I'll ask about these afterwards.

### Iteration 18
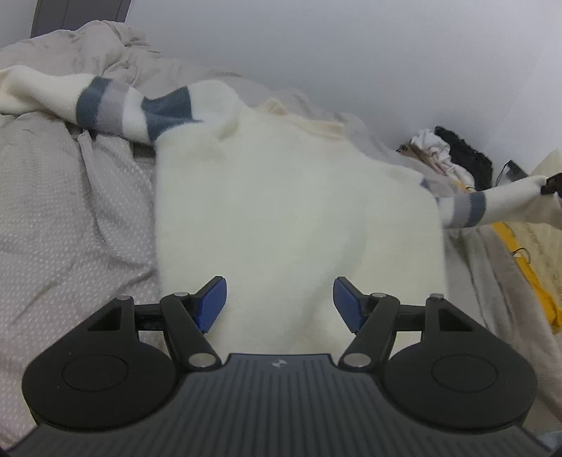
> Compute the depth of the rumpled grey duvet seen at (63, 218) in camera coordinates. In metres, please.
0.177 m
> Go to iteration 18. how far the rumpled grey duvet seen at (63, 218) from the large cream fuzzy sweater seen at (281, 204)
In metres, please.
0.227 m

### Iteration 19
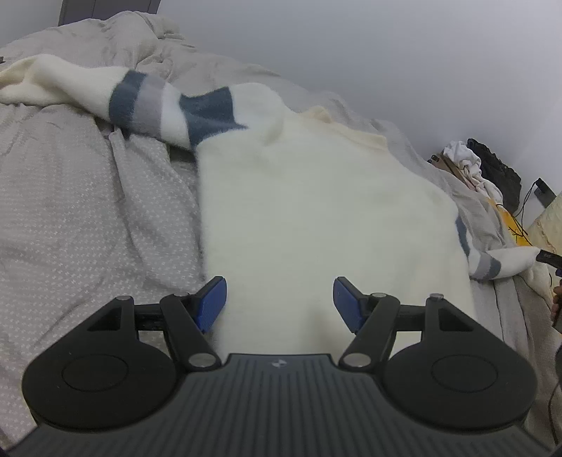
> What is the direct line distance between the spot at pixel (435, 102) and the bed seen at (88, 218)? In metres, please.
1.244 m
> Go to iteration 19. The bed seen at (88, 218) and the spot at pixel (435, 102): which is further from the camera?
The spot at pixel (435, 102)
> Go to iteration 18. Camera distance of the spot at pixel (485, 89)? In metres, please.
0.898 m
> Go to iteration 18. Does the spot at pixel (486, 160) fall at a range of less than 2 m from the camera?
Yes
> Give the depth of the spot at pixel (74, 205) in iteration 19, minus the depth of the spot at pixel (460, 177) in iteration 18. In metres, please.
-0.744 m
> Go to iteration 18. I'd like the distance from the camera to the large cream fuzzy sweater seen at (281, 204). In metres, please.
0.297 m
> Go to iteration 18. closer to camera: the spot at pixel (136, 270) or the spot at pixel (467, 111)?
The spot at pixel (136, 270)
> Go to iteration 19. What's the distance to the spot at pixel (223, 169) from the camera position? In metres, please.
0.242 m
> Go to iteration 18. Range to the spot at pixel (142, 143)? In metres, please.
0.256 m
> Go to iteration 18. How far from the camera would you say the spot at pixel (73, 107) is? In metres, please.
0.221 m
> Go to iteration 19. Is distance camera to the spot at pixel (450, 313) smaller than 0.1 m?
Yes
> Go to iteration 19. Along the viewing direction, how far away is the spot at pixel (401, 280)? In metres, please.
0.279 m
